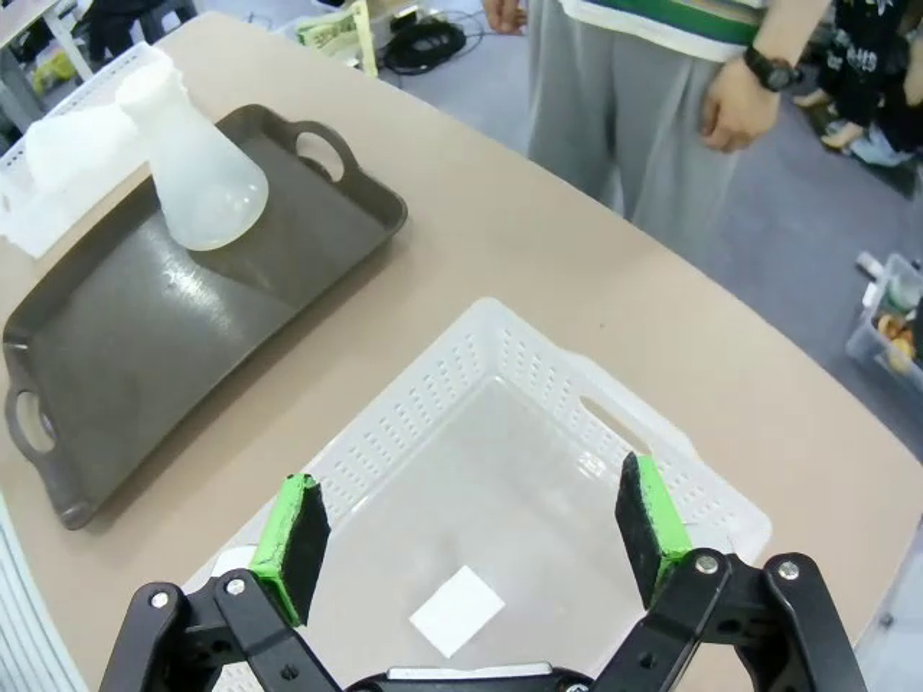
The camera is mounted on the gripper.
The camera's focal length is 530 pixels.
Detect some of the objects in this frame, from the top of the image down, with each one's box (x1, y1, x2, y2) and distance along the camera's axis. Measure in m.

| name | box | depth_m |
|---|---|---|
| white plastic basket | [0, 43, 159, 258] | 0.443 |
| black wristwatch | [743, 46, 802, 92] | 0.409 |
| translucent plastic flask | [117, 56, 268, 251] | 0.389 |
| dark brown tray | [3, 105, 407, 529] | 0.408 |
| clear plastic bin | [847, 254, 923, 396] | 1.144 |
| white plastic basket | [303, 298, 772, 686] | 0.344 |
| white square paper | [410, 565, 505, 659] | 0.304 |

